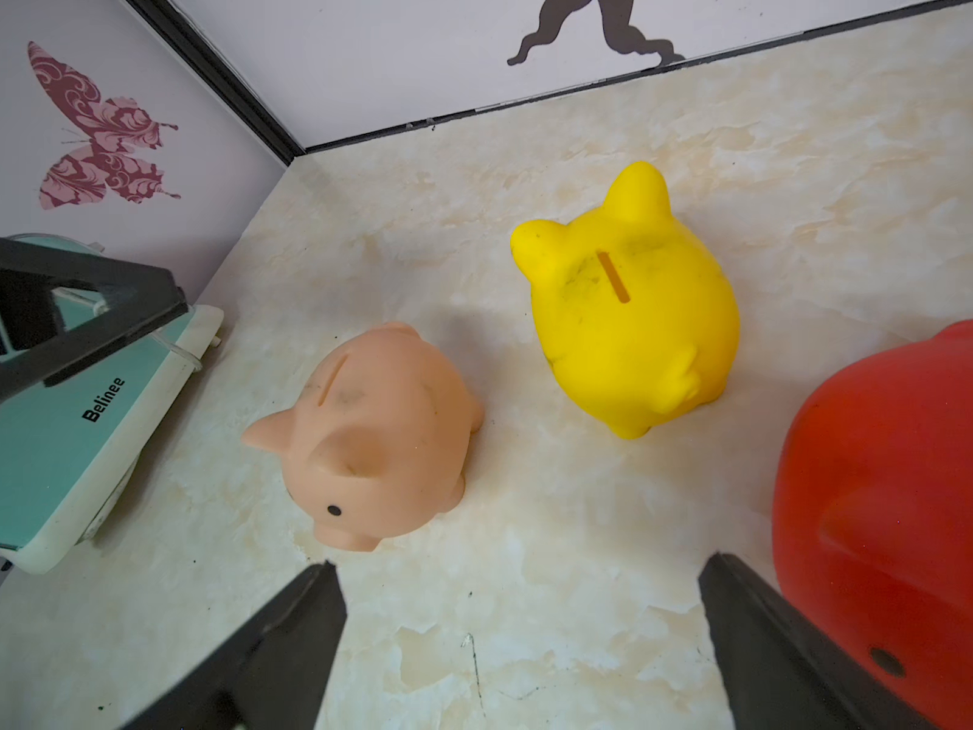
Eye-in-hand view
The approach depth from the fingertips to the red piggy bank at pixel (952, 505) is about 1.6 cm.
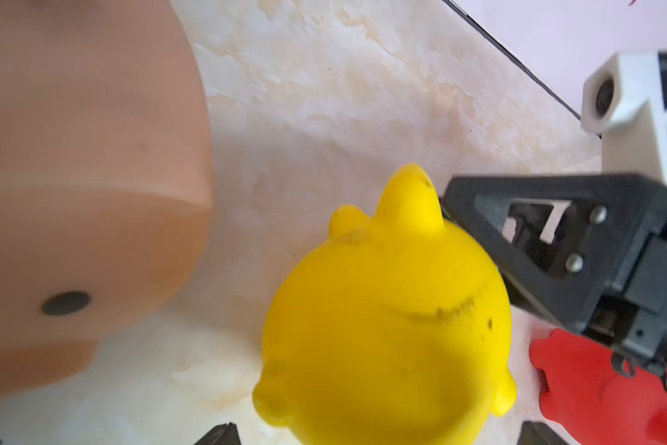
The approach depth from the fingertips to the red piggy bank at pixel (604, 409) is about 11.5 cm.
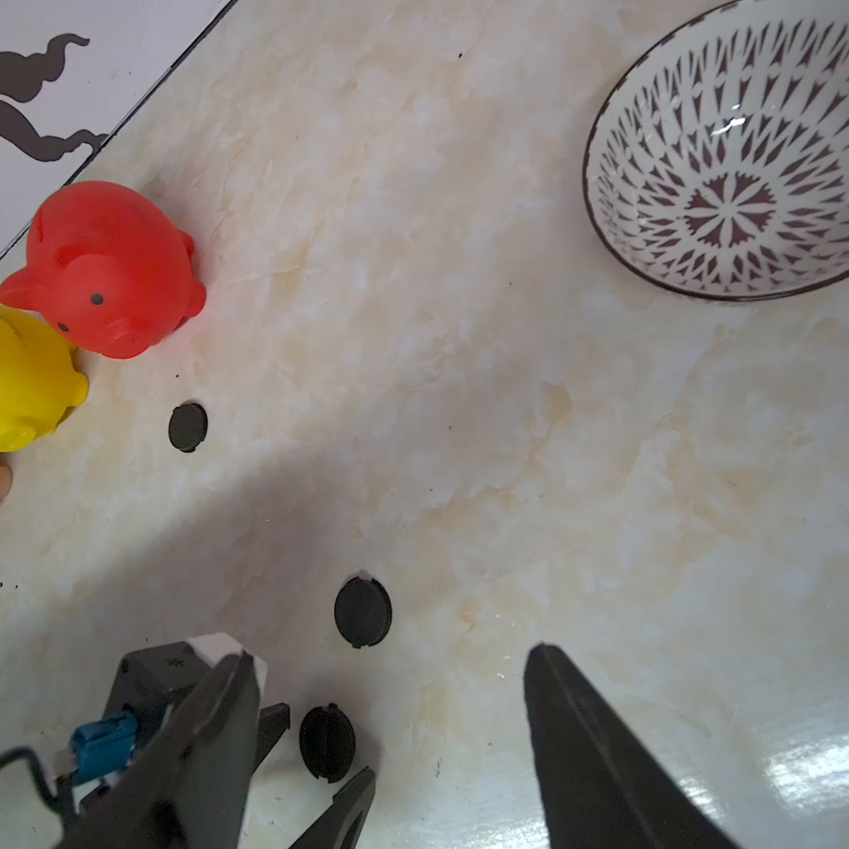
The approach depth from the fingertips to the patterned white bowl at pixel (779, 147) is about 17.1 cm.
